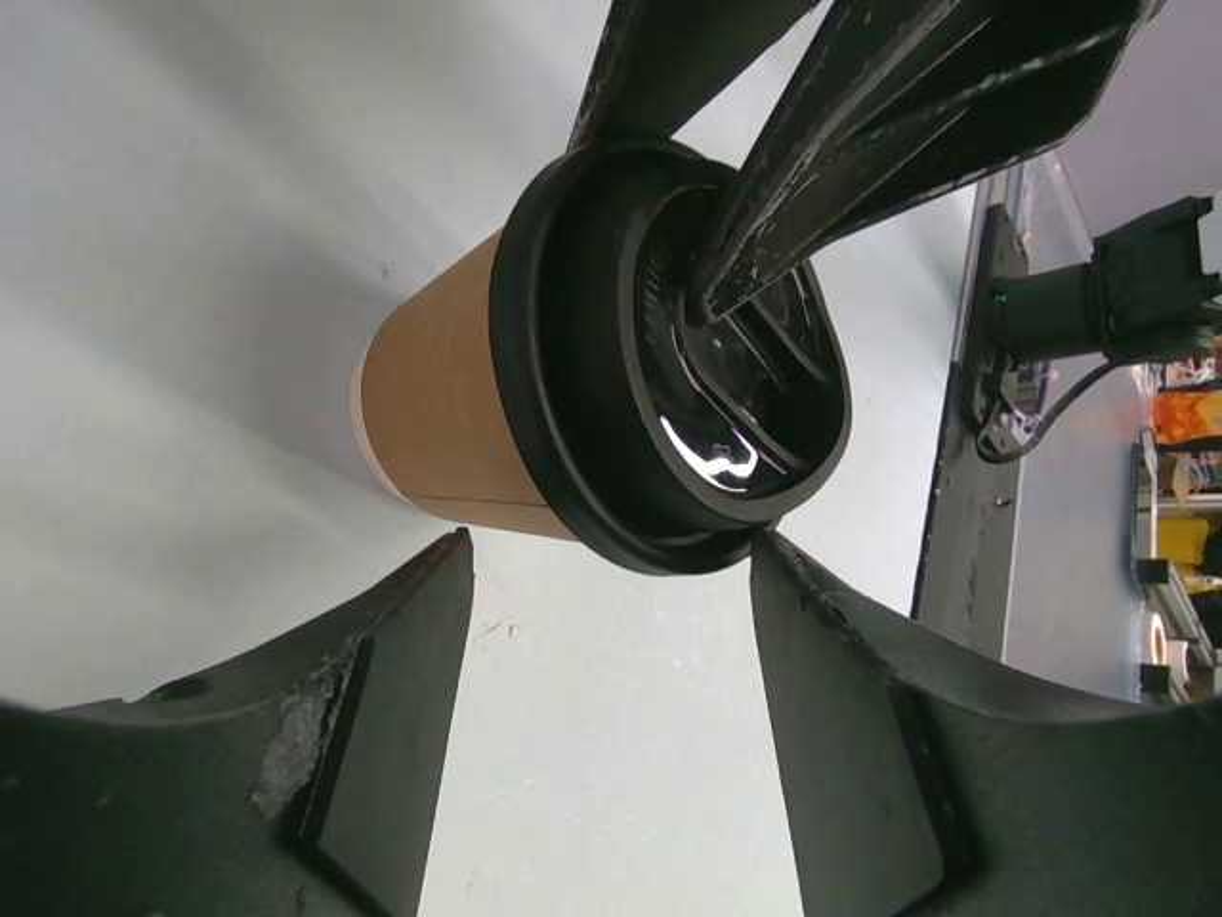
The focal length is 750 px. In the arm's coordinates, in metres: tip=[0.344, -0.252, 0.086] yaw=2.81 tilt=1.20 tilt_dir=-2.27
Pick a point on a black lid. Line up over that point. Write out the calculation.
Black lid: pixel (673, 430)
Where the gripper would land: (607, 553)
Gap right in the picture ≈ -0.005 m (as if seen from straight overhead; perspective puts the point's pixel right of the landing spot)
Gap up in the picture ≈ 0.021 m
Picture right, in the arm's axes = (cos(yaw), sin(yaw)) = (cos(2.81), sin(2.81)) = (-0.946, 0.326)
Picture up, in the arm's axes = (-sin(yaw), cos(yaw)) = (-0.326, -0.946)
Move = gap right × picture right + gap up × picture up = -0.005 × (-0.946, 0.326) + 0.021 × (-0.326, -0.946) = (-0.002, -0.021) m
Goal = tip + move = (0.344, -0.252) + (-0.002, -0.021) = (0.342, -0.273) m
Distance to move = √((-0.002)² + (-0.021)²) = 0.021 m
Lined up before moving (within 0.02 m)? 0.021 ≥ 0.02, so no
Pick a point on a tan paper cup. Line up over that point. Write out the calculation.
Tan paper cup: pixel (434, 438)
Where the gripper would land: (607, 553)
Gap right in the picture ≈ -0.020 m
Gap up in the picture ≈ 0.026 m
Picture right, in the arm's axes = (cos(yaw), sin(yaw)) = (cos(2.81), sin(2.81)) = (-0.946, 0.326)
Picture up, in the arm's axes = (-sin(yaw), cos(yaw)) = (-0.326, -0.946)
Move = gap right × picture right + gap up × picture up = -0.020 × (-0.946, 0.326) + 0.026 × (-0.326, -0.946) = (0.010, -0.031) m
Goal = tip + move = (0.344, -0.252) + (0.010, -0.031) = (0.354, -0.283) m
Distance to move = √(0.010² + (-0.031)²) = 0.033 m
Lined up before moving (within 0.02 m)? 0.033 ≥ 0.02, so no
